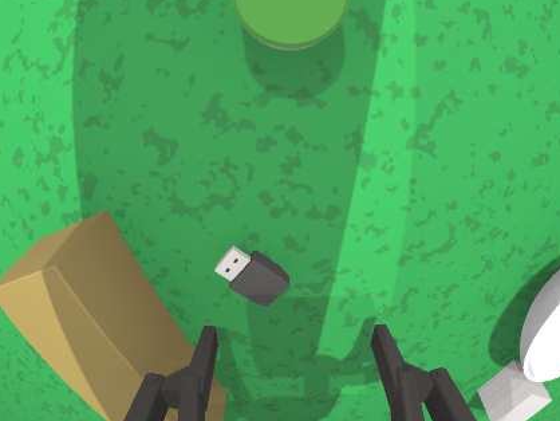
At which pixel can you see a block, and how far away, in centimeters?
[101,322], 10.7 centimeters

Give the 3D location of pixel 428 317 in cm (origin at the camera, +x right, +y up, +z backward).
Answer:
(7.9, -5.5, -15.9)

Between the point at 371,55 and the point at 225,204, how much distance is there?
0.261 ft

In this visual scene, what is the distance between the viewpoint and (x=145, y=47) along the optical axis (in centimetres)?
10.6

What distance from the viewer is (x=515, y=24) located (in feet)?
0.318

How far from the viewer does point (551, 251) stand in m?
0.142

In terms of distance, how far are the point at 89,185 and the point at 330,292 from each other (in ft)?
0.391

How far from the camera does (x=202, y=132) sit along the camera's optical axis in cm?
12.0

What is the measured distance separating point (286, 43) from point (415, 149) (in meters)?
0.065

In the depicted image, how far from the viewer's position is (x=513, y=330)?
0.167 meters

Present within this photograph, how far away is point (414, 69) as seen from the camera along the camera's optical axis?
108mm

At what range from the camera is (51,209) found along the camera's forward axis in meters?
0.134

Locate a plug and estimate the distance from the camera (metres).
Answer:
(253,275), 0.136 metres

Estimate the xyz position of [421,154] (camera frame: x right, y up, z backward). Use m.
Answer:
(0.055, 0.022, -0.122)

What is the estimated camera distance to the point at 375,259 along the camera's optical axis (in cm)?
14.3
